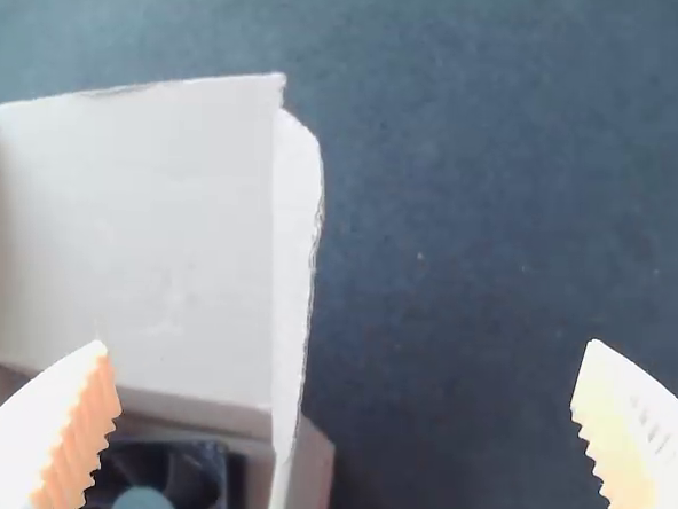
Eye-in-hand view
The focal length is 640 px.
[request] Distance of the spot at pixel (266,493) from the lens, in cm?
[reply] about 31.0 cm
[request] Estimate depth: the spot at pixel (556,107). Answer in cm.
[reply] about 38.9 cm
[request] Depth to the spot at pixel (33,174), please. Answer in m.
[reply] about 0.252 m
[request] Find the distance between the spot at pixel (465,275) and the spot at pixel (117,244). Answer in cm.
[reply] about 19.1 cm
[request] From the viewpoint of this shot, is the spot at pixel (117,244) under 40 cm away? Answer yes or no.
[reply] yes
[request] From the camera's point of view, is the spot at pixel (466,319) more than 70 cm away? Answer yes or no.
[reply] no
